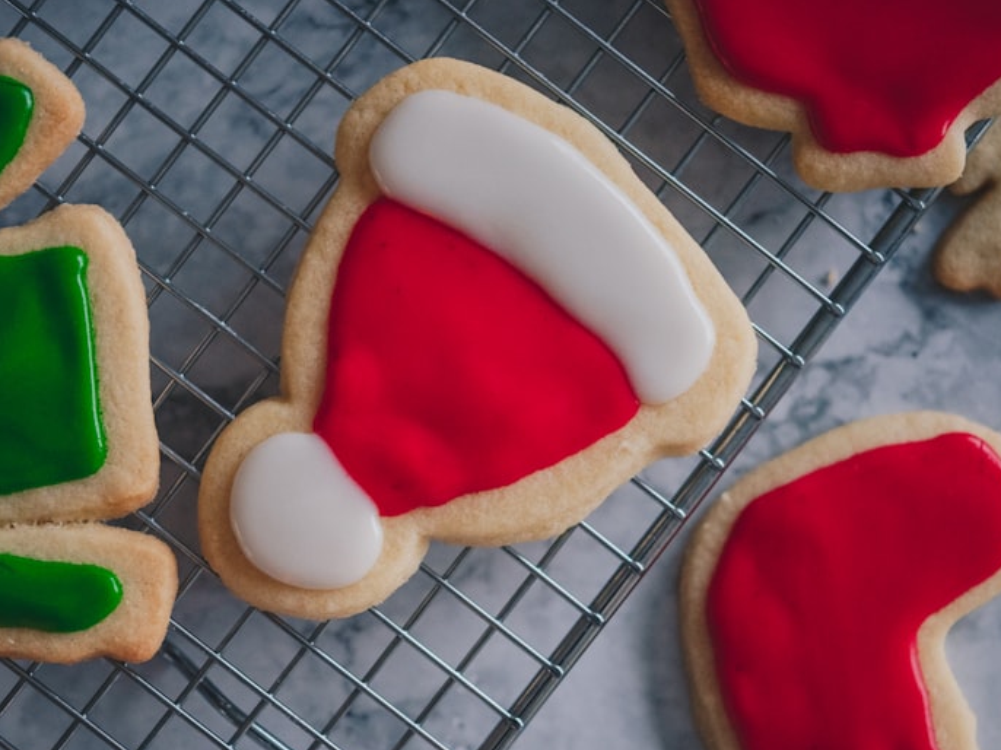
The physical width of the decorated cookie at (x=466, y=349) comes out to 0.06 m.
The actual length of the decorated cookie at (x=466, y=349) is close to 0.08 m.
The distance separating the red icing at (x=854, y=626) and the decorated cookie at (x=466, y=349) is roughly 0.09 m.
